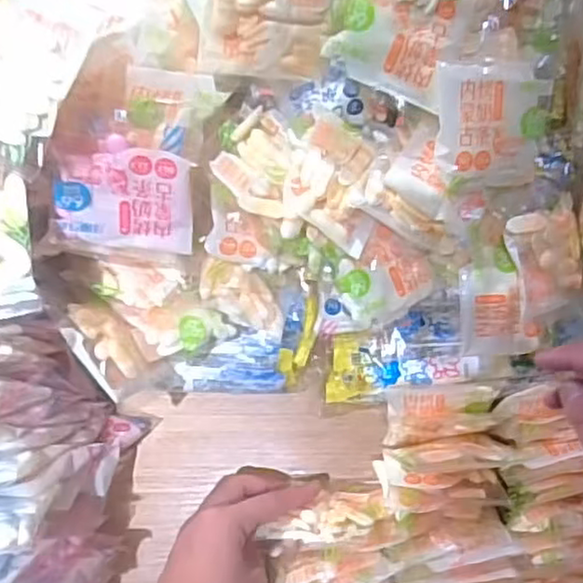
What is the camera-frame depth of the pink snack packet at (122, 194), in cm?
42.3
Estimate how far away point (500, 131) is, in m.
0.451
